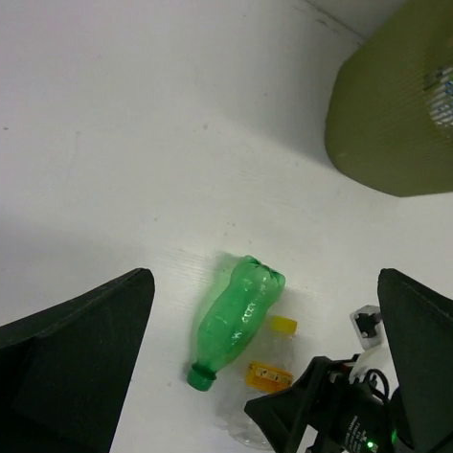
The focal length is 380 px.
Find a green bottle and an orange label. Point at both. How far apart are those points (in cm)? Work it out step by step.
Green bottle: pixel (229, 326), depth ≈ 41.3 cm
Orange label: pixel (267, 378), depth ≈ 43.1 cm
Offset across the image ≈ 7.8 cm
Depth offset = 43.1 - 41.3 = 1.8 cm
Straight-line distance = √(offset across the image² + depth offset²) = √(7.8² + 1.8²) = 8.0 cm
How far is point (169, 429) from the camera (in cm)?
42.3
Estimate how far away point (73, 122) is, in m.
0.406
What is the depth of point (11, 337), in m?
0.080
